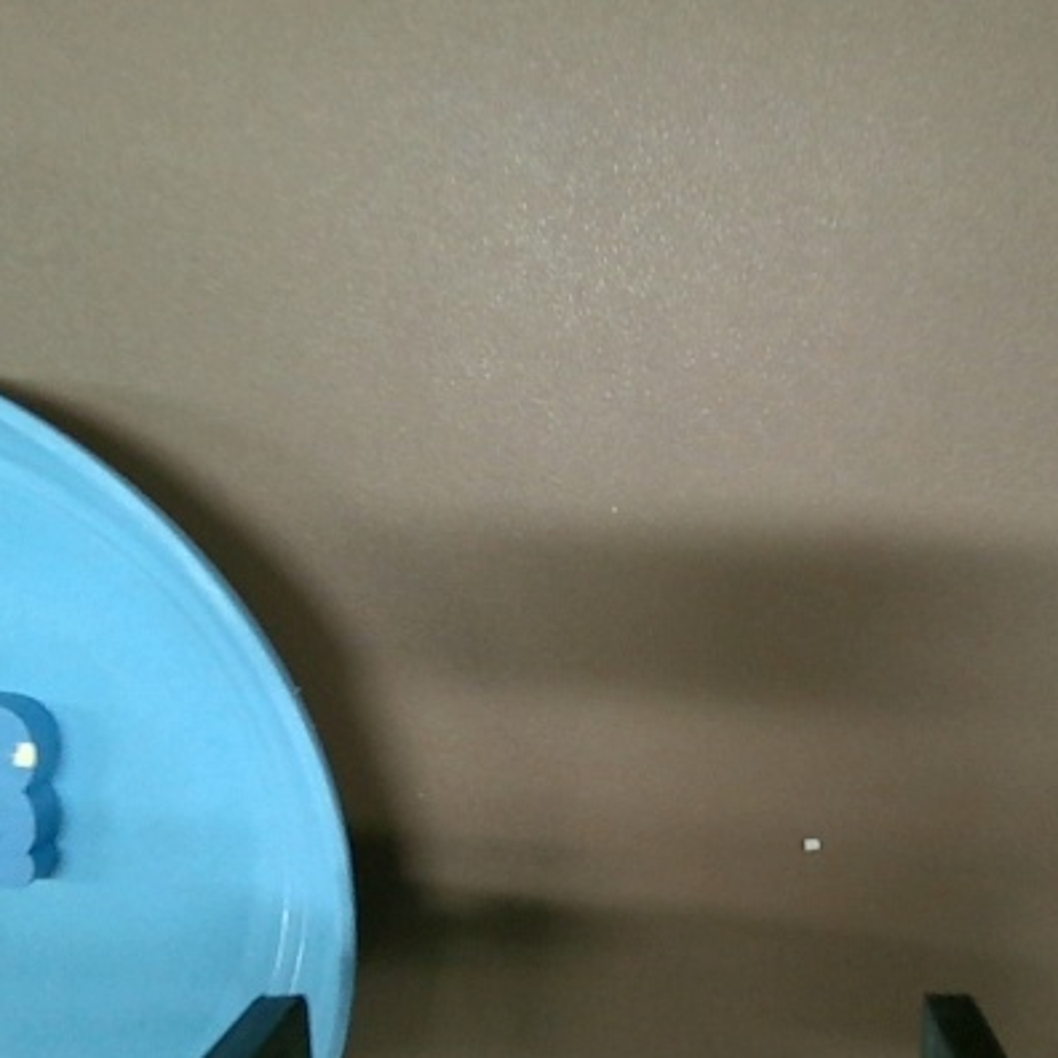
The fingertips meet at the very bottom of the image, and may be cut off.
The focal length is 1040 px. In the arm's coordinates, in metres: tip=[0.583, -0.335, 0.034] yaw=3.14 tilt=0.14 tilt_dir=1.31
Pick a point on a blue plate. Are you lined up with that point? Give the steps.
Blue plate: at (84, 856)
Spot straight below the gripper: (639, 895)
Error right in the picture ≈ -0.107 m
Error up in the picture ≈ 0.012 m
Picture right, in the arm's axes = (cos(yaw), sin(yaw)) = (cos(3.14), sin(3.14)) = (-1.000, 0.002)
Picture up, in the arm's axes = (-sin(yaw), cos(yaw)) = (-0.002, -1.000)
Move = error right · picture right + error up · picture up = -0.107 · (-1.000, 0.002) + 0.012 · (-0.002, -1.000) = (0.107, -0.012) m
Goal = tip + move = (0.583, -0.335) + (0.107, -0.012) = (0.690, -0.347) m
Distance to move = √(0.107² + (-0.012)²) = 0.108 m
Lined up (within 0.02 m)? 0.108 ≥ 0.02, so no
